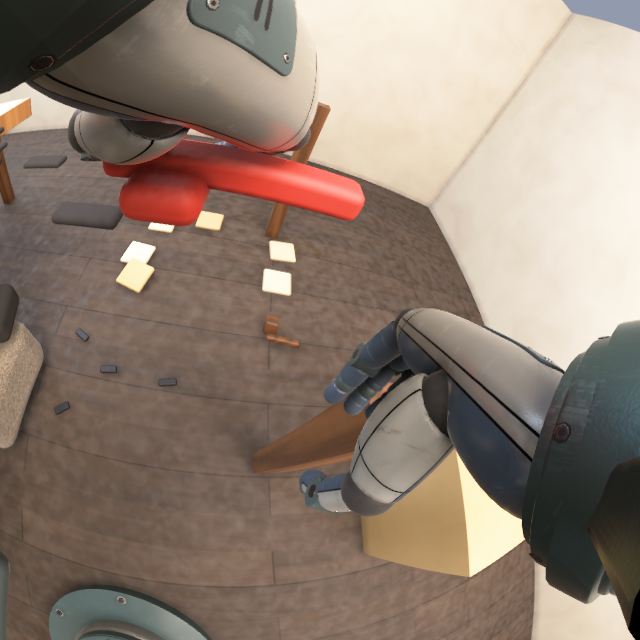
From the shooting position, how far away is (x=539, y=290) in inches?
49.91

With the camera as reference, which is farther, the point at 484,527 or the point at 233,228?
the point at 233,228

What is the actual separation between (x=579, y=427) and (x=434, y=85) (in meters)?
2.294

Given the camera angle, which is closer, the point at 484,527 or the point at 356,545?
the point at 484,527

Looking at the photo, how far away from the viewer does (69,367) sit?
64.4 cm

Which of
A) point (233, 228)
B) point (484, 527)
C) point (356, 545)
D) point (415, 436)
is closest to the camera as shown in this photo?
point (415, 436)

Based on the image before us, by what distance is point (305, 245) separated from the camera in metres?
1.357

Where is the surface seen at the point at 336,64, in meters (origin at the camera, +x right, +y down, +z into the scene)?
(0.108, -1.673, 1.294)

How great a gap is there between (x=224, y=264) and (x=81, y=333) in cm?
63.5

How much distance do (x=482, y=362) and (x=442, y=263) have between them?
1992 mm

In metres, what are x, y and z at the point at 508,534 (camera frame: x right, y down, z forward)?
(0.451, 0.513, 0.421)

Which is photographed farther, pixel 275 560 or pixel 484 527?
pixel 275 560

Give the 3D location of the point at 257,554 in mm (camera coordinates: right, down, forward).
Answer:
(-180, 674, 594)

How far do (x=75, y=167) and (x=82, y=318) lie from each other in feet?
3.841

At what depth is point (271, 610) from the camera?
49.3 cm

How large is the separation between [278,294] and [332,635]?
4.265 feet

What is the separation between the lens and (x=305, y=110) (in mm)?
74

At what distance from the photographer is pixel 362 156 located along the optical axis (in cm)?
192.5

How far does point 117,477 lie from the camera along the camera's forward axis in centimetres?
55.9

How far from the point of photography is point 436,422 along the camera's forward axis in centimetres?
7.2

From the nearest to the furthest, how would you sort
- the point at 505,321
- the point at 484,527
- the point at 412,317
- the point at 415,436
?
the point at 415,436 < the point at 412,317 < the point at 484,527 < the point at 505,321

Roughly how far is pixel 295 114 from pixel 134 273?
3.529 ft

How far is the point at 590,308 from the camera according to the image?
3.106 feet
